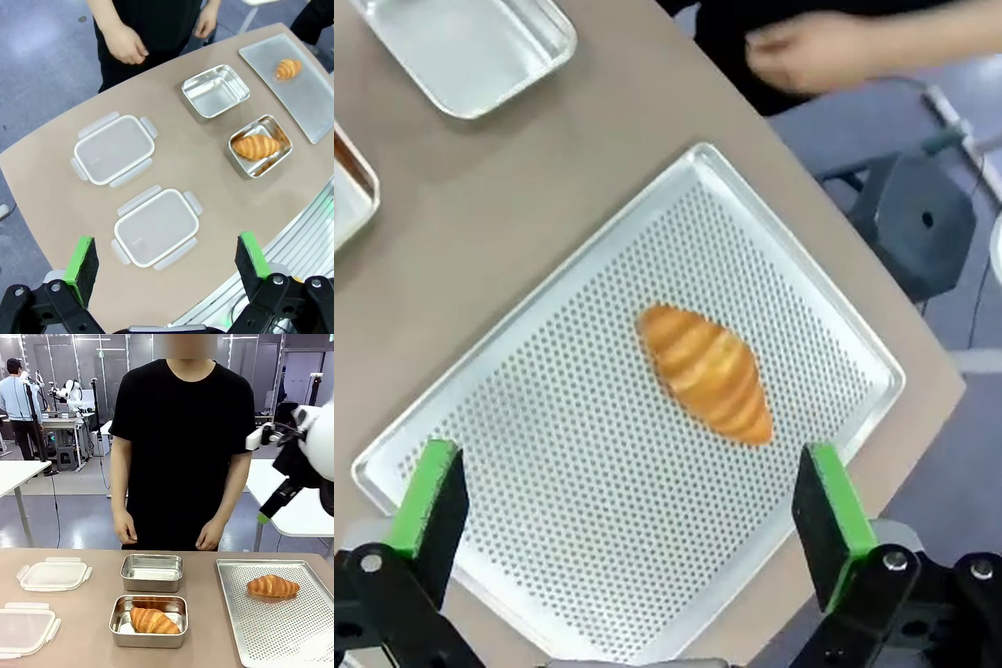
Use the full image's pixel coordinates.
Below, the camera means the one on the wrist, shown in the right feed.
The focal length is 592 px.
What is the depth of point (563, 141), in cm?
48.5
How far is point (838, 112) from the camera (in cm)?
165.4
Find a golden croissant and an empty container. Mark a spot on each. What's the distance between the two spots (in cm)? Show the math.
Golden croissant: at (707, 371), depth ≈ 44.3 cm
Empty container: at (462, 17), depth ≈ 47.2 cm
Difference across the image ≈ 36.7 cm
Depth difference = 47.2 − 44.3 = 2.9 cm
Straight-line distance = √(difference across the image² + depth difference²) = √(36.7² + 2.9²) = 36.8 cm
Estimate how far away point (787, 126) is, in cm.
160.2
